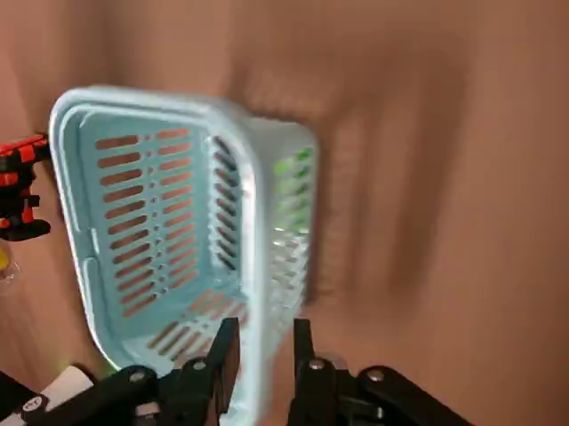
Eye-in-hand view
Prompt: Tell me which way, left or right, the TCP should go for the basket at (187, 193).
Response: left

Prompt: Would a 20 inches advance of the TCP along its approach vector fall short of the basket? Answer yes or no.
Response: no

Prompt: Vertical offset of the basket w.r.t. gripper axis, end-effector frame.
Response: 1.9 inches up

